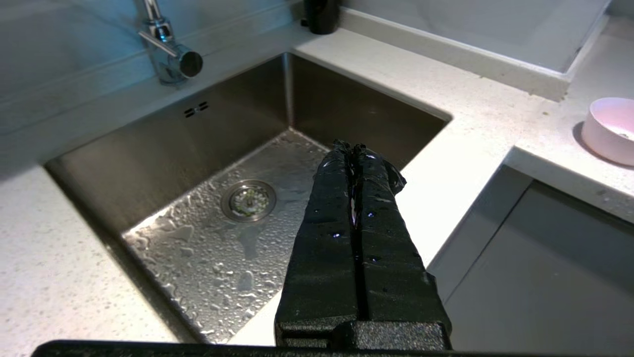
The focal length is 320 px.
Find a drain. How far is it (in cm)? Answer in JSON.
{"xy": [247, 204], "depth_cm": 67.5}
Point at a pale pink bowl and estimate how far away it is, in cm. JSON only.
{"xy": [615, 137], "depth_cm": 44.1}
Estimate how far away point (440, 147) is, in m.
0.483
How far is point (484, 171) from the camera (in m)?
0.448
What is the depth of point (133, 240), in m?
0.611
